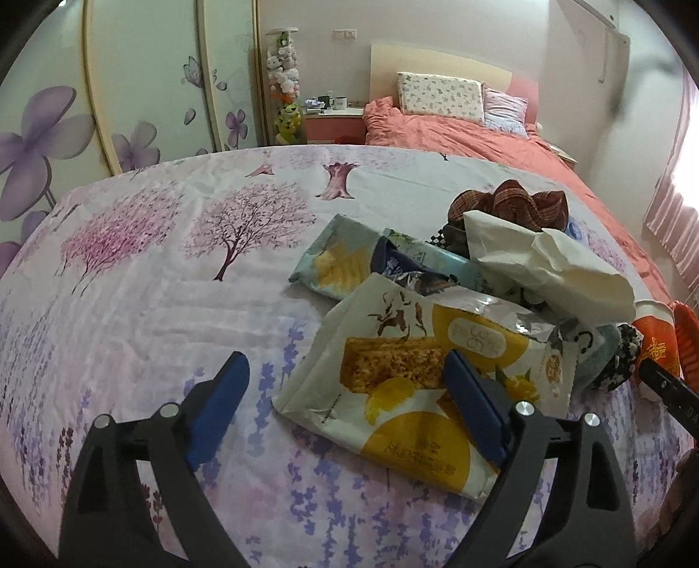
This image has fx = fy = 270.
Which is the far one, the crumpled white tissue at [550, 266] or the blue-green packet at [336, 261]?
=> The blue-green packet is further away.
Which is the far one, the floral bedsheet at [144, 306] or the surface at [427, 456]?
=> The floral bedsheet at [144, 306] is further away.
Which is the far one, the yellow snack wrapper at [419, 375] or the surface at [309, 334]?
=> The surface at [309, 334] is further away.
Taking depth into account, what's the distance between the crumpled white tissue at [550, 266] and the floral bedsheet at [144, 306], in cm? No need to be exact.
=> Around 27 cm.
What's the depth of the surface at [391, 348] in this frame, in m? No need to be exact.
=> About 0.12 m from the camera.
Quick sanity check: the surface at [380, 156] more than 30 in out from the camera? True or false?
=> False
